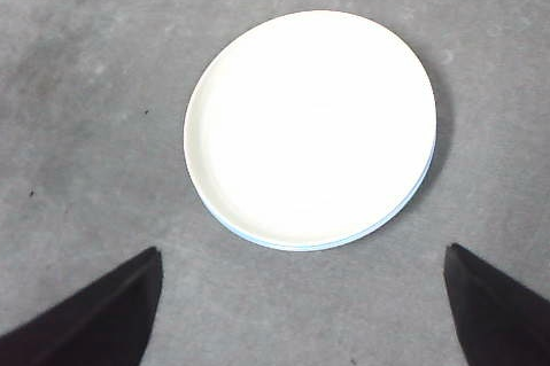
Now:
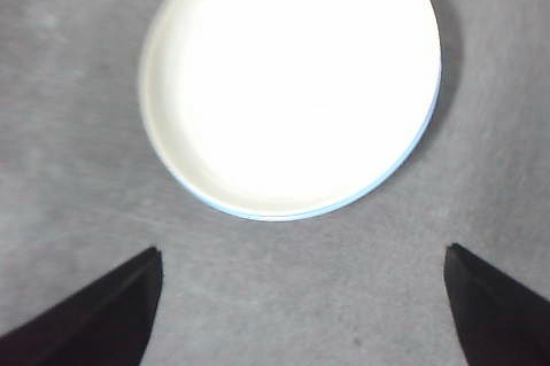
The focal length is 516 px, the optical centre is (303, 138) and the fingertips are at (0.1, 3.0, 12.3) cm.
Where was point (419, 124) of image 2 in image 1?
[417, 176]
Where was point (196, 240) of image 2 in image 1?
[218, 266]
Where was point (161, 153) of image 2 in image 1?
[194, 183]
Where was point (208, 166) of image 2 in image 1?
[234, 203]
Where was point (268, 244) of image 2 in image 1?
[280, 274]
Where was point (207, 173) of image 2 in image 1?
[232, 208]
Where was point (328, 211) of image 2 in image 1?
[336, 246]
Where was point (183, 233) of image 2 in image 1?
[206, 259]
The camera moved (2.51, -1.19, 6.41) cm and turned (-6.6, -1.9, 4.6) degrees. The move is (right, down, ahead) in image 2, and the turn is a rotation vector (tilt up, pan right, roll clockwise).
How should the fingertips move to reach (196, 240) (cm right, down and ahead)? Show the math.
Match in image 1: (218, 266)
Lens distortion: small
Corrected for the turn = (218, 266) rotated by (6.6, 1.9, -4.6) degrees = (245, 210)
Disparity in x = 245 − 196 = 49 px
Pixels from centre = 245 − 303 = -58 px
Depth = (focal length × move right − pixels from centre × move ahead) / disparity = (516 × 2.51 − (-58) × 6.41) / 49 = (1295.16 − (-371.78)) / 49 = 1666.94 / 49 = 34.0 cm
Right of the camera = (x − centre x) × depth / focal length = (196 − 303) × 34.0 / 516 = -7.1 cm
Down from the camera = (y − centre y) × depth / focal length = (240 − 138) × 34.0 / 516 = 6.7 cm
Offset = (right, down, depth) − fingertips = (-7.1, 6.7, 34.0) − (0.1, 3.0, 12.3) = (-7.2, 3.7, 21.7) cm
If I closed now, would that point be between the fingertips? no
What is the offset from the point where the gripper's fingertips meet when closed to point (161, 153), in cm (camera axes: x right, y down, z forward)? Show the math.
Match in image 1: (194, 183)
Lens distortion: small
Corrected for the turn = (194, 183) rotated by (6.6, 1.9, -4.6) degrees = (214, 131)
Disparity in x = 214 − 161 = 53 px
Pixels from centre = 214 − 303 = -89 px
Depth = (focal length × move right − pixels from centre × move ahead) / disparity = (516 × 2.51 − (-89) × 6.41) / 53 = (1295.16 − (-570.49)) / 53 = 1865.65 / 53 = 35.2 cm
Right of the camera = (x − centre x) × depth / focal length = (161 − 303) × 35.2 / 516 = -9.7 cm
Down from the camera = (y − centre y) × depth / focal length = (153 − 138) × 35.2 / 516 = 1.0 cm
Offset = (right, down, depth) − fingertips = (-9.7, 1.0, 35.2) − (0.1, 3.0, 12.3) = (-9.8, -2.0, 22.9) cm
If I closed now, would that point be between the fingertips? no
